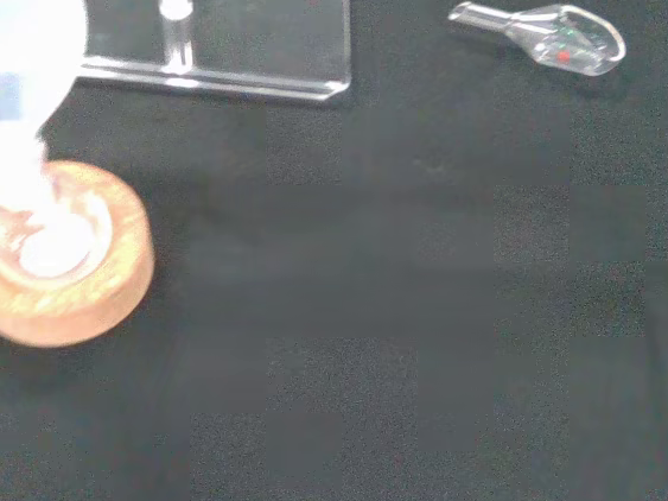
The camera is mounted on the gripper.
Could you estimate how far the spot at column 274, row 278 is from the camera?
0.350 meters

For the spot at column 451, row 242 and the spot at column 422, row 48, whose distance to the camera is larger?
the spot at column 422, row 48

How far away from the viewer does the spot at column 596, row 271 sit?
0.379 meters

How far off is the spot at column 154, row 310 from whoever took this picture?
0.334 meters

